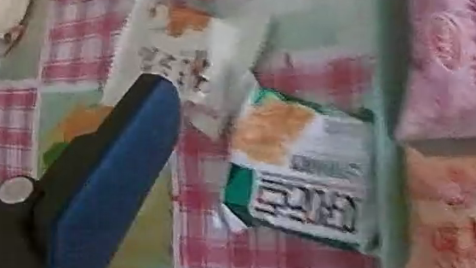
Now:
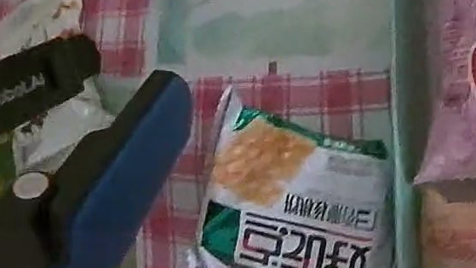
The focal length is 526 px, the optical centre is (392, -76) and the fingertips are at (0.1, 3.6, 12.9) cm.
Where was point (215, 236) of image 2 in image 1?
[235, 193]
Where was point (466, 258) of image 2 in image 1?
[433, 198]
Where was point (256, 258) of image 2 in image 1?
[268, 210]
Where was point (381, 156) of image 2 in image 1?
[368, 120]
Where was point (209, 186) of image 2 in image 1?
[231, 154]
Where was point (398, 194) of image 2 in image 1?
[381, 149]
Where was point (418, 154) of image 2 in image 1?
[396, 114]
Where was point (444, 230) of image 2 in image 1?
[415, 176]
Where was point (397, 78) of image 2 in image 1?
[380, 55]
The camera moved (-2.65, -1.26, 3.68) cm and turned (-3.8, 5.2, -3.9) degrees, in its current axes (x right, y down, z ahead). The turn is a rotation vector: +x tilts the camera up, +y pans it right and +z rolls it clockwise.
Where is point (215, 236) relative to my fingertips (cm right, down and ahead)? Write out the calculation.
In image 1: (235, 193)
Lens distortion: too large to triangulate
Depth by eye: about 13.9 cm
Right of the camera: about -5.6 cm
Down from the camera: about 9.9 cm
Offset = (right, down, depth) - fingertips = (-5.6, 9.9, 13.9) - (0.1, 3.6, 12.9) = (-5.7, 6.3, 1.0) cm
Between the fingers? no
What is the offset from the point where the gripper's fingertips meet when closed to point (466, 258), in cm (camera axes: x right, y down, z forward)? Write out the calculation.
In image 1: (433, 198)
Lens distortion: too large to triangulate
Depth by eye: about 12.1 cm
Right of the camera: about 2.0 cm
Down from the camera: about 9.0 cm
Offset = (right, down, depth) - fingertips = (2.0, 9.0, 12.1) - (0.1, 3.6, 12.9) = (1.9, 5.4, -0.8) cm
Between the fingers? no
